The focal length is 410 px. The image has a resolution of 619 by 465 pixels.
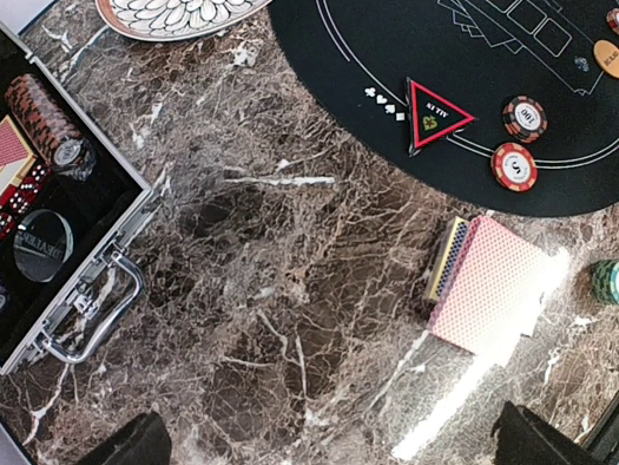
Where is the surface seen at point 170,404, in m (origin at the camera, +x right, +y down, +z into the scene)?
(-0.108, 0.132, 0.281)

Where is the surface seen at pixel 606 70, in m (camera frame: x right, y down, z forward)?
(0.316, -0.172, 0.325)

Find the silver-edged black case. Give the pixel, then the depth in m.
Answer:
(87,281), 0.284 m

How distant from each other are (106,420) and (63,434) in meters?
0.051

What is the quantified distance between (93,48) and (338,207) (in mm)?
291

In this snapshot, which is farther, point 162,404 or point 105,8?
point 105,8

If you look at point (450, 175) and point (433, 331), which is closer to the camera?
point (433, 331)

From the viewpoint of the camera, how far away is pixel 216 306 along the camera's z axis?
0.966 ft

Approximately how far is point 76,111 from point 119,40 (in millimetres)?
100

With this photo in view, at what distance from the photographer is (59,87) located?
0.294 m

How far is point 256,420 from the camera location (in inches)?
10.97

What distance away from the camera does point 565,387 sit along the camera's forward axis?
27.7cm

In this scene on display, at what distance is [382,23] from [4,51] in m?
0.357

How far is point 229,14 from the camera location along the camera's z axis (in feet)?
1.078

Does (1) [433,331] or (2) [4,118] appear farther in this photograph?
(2) [4,118]

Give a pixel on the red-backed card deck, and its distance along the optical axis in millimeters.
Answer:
(487, 286), 260 millimeters

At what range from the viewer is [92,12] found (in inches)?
13.62

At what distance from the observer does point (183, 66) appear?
13.02 inches

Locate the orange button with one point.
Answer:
(613, 57)

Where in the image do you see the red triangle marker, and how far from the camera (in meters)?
(434,115), 0.306 meters

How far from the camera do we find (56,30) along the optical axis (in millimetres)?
343
